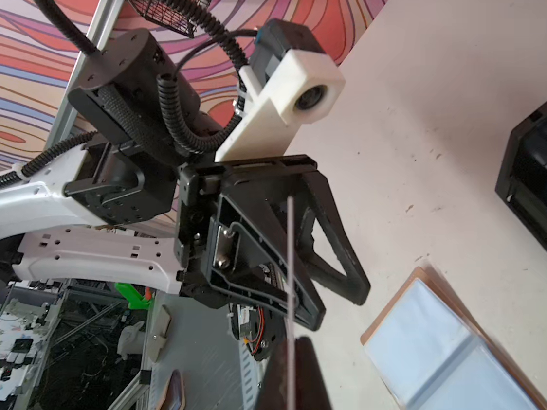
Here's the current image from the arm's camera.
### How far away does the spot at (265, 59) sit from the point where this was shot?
16.8 centimetres

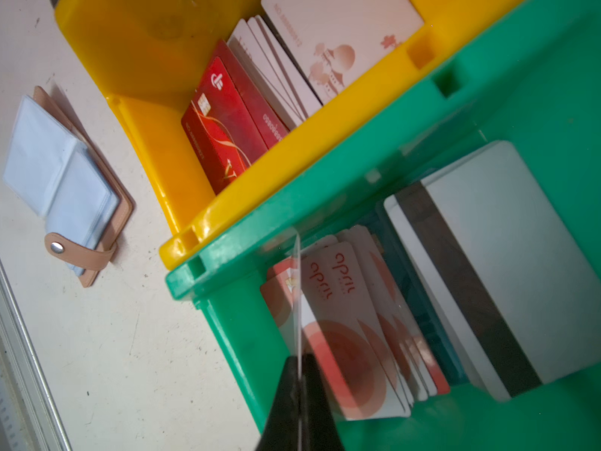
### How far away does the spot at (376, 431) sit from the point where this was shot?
12.7 centimetres

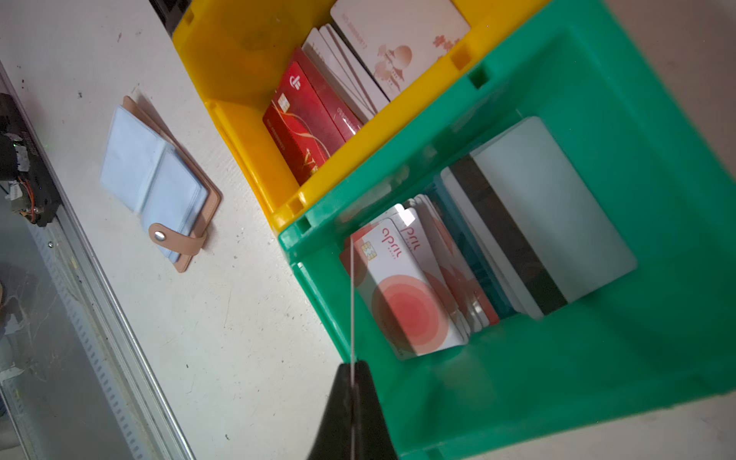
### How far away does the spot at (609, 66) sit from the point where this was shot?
7.6 centimetres

